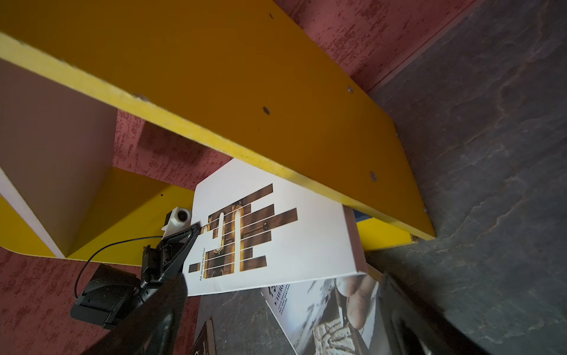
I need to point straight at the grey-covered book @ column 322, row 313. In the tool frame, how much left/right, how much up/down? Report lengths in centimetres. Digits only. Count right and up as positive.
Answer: +6.3, -22.3
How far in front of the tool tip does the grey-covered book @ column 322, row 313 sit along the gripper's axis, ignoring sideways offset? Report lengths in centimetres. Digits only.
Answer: 12.0
